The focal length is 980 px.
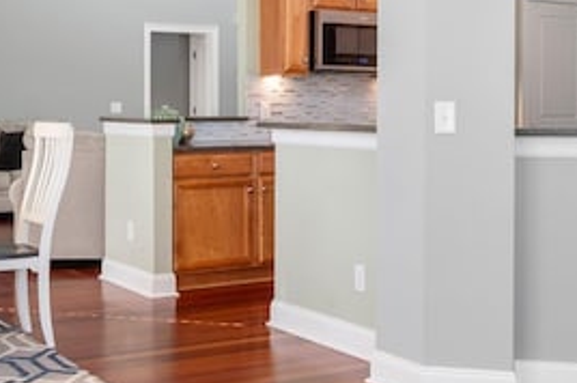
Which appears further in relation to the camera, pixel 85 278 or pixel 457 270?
pixel 85 278

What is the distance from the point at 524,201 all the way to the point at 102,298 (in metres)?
2.84

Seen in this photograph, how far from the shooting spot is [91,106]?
10.9 metres

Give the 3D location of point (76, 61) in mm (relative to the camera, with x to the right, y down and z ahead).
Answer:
(-2328, -1433, 10733)

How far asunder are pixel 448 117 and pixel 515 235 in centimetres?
53

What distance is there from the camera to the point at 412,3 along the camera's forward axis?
3.68m

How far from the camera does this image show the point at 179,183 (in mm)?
5837

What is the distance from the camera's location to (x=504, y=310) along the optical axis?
3685mm

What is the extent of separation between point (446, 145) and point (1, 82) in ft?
25.2

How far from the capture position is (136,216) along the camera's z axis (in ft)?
19.7

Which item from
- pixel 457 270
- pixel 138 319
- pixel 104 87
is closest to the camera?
pixel 457 270

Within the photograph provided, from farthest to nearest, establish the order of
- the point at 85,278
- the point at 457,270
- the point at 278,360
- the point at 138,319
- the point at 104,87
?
the point at 104,87, the point at 85,278, the point at 138,319, the point at 278,360, the point at 457,270

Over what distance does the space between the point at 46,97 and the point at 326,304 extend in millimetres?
6732

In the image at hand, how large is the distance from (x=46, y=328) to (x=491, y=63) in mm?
2303

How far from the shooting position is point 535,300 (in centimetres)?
380

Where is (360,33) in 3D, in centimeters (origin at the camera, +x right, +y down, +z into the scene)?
(52, -114, 702)

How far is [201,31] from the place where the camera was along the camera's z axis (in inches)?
454

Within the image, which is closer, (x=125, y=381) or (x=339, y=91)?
(x=125, y=381)

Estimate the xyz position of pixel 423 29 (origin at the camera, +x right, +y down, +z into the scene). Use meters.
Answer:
(0.50, -0.61, 3.63)

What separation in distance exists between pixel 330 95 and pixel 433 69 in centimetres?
367

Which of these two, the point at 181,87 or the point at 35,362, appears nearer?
the point at 35,362

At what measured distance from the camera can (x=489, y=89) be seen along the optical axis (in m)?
3.61

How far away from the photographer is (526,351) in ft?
12.6
